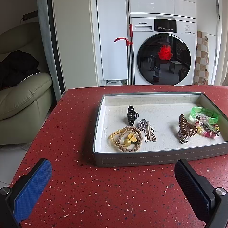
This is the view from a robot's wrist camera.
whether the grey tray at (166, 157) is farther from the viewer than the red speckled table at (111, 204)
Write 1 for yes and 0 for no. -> 1
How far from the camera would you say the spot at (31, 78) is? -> 91.9 cm
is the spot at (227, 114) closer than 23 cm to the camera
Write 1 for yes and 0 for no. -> 0
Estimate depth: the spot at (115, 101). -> 40.6 cm
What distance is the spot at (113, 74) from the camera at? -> 134.5 cm
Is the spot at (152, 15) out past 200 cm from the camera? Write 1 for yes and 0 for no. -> 0
